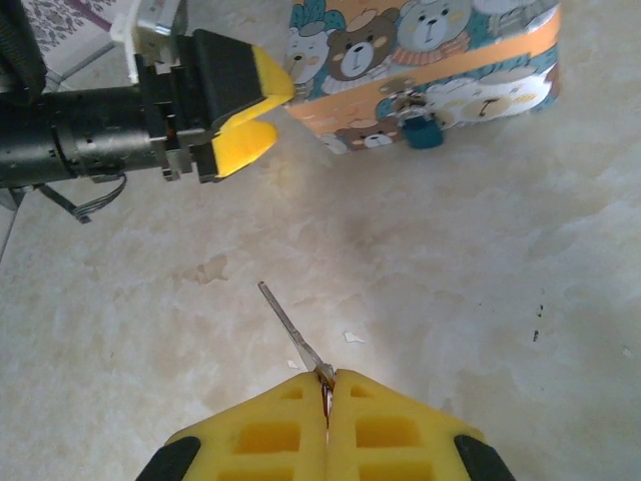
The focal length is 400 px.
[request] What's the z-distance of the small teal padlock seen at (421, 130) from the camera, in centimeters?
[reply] That's 26.6 centimeters.
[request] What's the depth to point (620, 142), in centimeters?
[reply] It's about 22.2 centimeters away.
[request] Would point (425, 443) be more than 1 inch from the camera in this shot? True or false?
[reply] true
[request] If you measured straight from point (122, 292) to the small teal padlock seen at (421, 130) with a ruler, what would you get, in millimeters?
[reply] My estimate is 359 millimeters.
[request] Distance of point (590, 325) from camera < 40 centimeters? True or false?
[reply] true
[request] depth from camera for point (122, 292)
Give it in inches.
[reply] I'd say 17.2 inches.
